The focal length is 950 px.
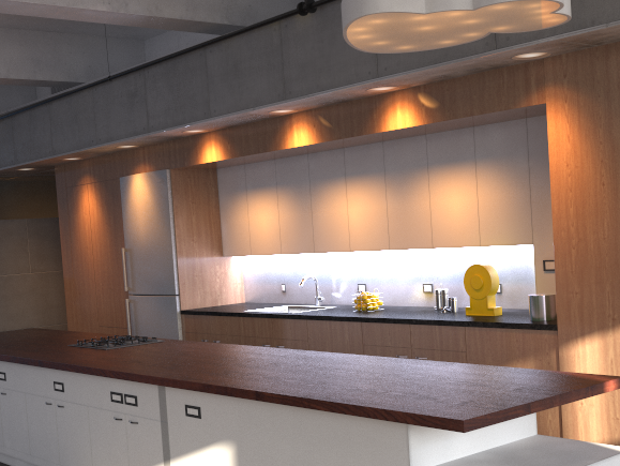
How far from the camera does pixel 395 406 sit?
4032 millimetres

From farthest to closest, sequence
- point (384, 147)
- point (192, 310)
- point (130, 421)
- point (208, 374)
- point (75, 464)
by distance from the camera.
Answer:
1. point (192, 310)
2. point (384, 147)
3. point (75, 464)
4. point (130, 421)
5. point (208, 374)

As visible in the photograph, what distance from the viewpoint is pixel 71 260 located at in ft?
36.7

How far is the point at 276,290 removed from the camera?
31.0 feet

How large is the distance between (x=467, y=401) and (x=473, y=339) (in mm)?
2500

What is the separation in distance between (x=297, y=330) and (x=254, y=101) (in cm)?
195

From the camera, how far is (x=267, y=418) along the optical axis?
484 centimetres

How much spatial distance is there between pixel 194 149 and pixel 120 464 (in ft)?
12.3

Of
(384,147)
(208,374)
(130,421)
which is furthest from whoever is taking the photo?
(384,147)

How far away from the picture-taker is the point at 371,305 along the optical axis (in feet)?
25.8

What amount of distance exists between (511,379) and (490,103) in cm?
239

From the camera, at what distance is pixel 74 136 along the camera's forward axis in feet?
32.3

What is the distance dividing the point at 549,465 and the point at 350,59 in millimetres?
3461

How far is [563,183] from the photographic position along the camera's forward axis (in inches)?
231

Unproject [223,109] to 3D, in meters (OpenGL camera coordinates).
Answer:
(-0.71, 1.00, -7.80)

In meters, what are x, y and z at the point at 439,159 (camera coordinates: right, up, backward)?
(1.01, 0.57, -7.40)

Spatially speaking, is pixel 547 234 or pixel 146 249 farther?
pixel 146 249

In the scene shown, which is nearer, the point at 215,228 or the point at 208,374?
the point at 208,374

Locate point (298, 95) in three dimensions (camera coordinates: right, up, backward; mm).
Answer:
(-87, 1005, -7053)

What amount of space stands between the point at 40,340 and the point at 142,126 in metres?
2.14

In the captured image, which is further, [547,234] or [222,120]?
[222,120]

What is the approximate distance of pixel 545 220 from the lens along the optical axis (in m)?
6.66

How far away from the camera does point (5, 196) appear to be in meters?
12.3
